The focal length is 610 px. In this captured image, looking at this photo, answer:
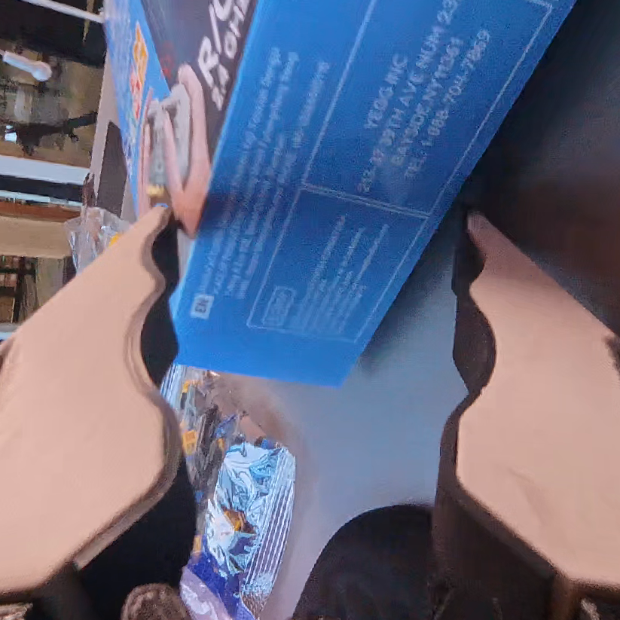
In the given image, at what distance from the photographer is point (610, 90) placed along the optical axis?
0.390 ft

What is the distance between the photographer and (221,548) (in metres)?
0.26

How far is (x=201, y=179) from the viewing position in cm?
13.4

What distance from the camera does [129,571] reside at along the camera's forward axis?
0.07m

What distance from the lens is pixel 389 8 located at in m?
0.11

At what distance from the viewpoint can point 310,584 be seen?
186 millimetres

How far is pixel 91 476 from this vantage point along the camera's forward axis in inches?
2.95
